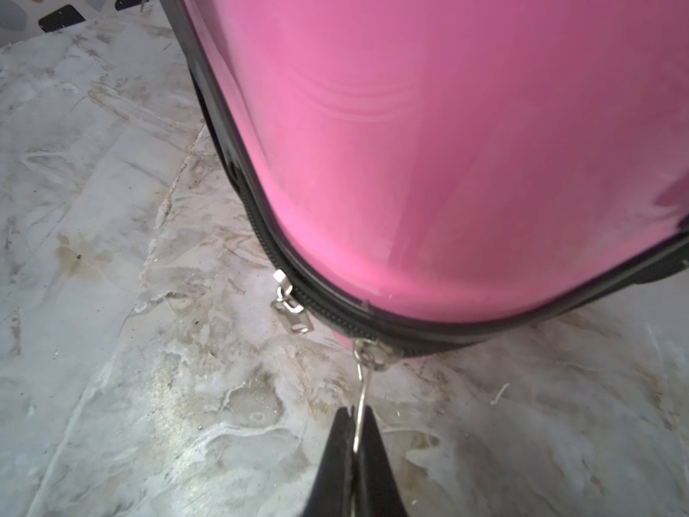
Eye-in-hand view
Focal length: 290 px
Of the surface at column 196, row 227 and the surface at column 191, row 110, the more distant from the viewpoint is the surface at column 191, row 110.
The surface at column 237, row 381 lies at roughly 19 cm from the camera.
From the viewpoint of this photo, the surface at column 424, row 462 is 16 cm away.
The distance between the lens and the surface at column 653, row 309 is 20 cm.
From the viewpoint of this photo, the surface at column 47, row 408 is 19 cm away.
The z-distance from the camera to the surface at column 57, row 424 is 18 cm.
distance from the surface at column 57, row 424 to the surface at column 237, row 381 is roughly 11 cm
